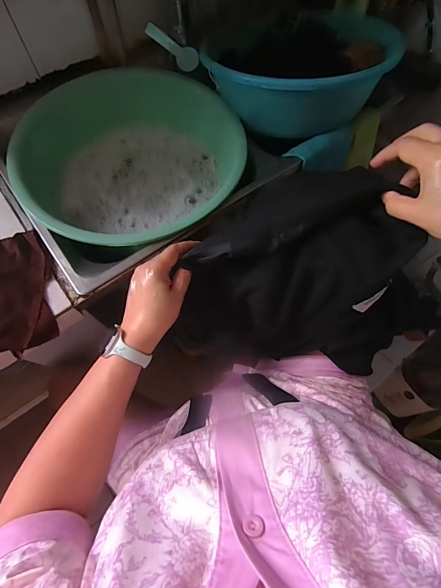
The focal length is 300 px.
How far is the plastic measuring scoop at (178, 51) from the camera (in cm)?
55.0
